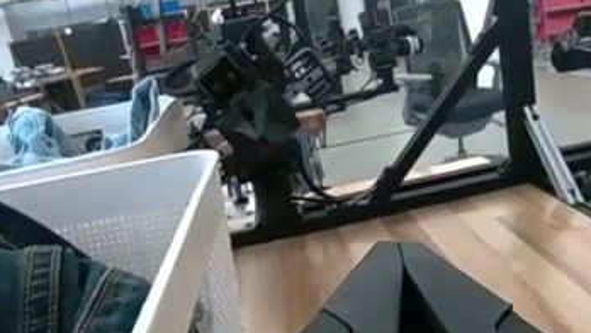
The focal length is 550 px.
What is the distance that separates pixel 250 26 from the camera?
613 millimetres

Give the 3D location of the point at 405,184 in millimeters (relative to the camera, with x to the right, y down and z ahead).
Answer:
(165, 27, 810)

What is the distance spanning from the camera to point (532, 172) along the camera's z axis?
0.762 meters

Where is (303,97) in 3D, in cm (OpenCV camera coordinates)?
(1.0, -7.5, 60.4)

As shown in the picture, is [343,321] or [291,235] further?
[291,235]

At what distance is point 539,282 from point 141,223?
0.372 metres

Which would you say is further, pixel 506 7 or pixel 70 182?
pixel 506 7

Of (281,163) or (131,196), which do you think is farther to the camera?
(281,163)

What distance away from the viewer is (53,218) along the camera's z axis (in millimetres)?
369

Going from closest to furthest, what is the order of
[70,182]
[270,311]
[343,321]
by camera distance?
[343,321]
[70,182]
[270,311]

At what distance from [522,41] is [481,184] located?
8.19 inches

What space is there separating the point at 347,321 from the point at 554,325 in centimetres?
44.2

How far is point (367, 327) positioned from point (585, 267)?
21.11 inches

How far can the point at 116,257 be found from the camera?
373mm

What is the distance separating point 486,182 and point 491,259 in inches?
8.78

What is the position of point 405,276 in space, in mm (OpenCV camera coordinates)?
(18, 17, 86)

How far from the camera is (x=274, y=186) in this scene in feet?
2.492

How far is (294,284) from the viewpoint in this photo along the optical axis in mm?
622

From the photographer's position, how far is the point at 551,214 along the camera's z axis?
652 mm

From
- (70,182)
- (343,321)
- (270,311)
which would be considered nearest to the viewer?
(343,321)

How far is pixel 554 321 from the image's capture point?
446 millimetres

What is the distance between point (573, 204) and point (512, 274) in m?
0.201

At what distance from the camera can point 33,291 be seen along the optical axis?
26.3 centimetres
